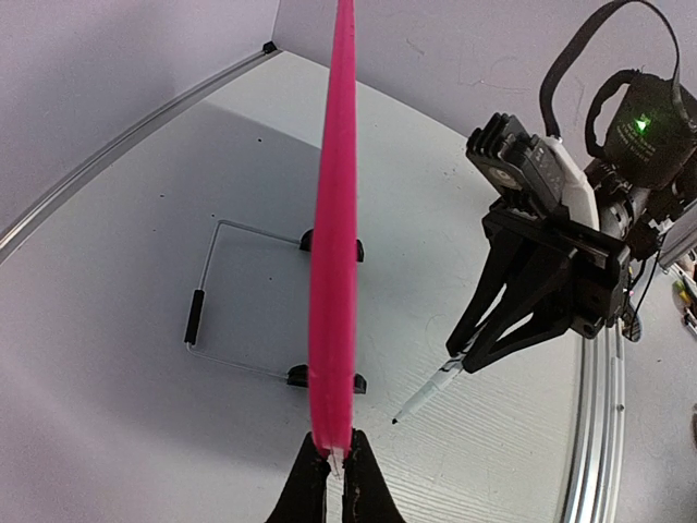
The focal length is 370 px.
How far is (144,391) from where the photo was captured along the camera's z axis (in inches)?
11.39

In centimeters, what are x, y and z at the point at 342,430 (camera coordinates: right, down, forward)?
(0.1, 3.1, 6.0)

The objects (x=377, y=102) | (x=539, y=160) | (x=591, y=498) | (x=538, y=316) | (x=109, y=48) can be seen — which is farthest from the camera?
(x=377, y=102)

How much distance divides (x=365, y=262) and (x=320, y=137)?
227mm

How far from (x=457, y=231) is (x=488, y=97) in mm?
322

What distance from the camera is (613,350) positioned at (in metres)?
0.457

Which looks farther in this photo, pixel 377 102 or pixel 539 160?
pixel 377 102

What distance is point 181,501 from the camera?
0.806 ft

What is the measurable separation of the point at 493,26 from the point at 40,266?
2.526 feet

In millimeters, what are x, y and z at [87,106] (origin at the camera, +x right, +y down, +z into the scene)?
(-333, -196, 386)

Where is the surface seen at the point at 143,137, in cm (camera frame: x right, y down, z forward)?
(-28.0, -16.7, 46.3)

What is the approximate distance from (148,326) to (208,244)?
114 mm

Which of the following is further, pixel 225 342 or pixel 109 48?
pixel 109 48

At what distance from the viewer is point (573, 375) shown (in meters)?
0.425

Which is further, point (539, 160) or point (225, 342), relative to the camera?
point (225, 342)

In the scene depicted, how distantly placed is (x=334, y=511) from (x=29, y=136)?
520 millimetres

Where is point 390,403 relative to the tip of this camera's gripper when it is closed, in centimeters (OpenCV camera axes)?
(5.1, 9.6, 25.3)

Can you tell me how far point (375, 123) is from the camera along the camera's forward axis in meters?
0.614

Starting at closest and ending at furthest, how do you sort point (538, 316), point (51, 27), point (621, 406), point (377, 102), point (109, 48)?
1. point (538, 316)
2. point (51, 27)
3. point (109, 48)
4. point (621, 406)
5. point (377, 102)

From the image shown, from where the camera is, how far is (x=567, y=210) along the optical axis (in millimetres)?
194

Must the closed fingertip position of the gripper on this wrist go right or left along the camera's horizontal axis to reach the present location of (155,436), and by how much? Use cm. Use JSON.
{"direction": "left", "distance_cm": 16.1}

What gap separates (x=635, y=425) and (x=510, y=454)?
256 millimetres

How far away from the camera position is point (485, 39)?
56.3 cm

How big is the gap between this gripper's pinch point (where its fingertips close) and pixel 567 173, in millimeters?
168

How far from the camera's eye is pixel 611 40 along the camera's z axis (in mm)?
454

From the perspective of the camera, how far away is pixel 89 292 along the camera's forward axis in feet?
1.057

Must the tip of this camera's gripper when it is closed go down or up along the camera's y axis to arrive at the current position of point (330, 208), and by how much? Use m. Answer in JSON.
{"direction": "up", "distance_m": 0.059}
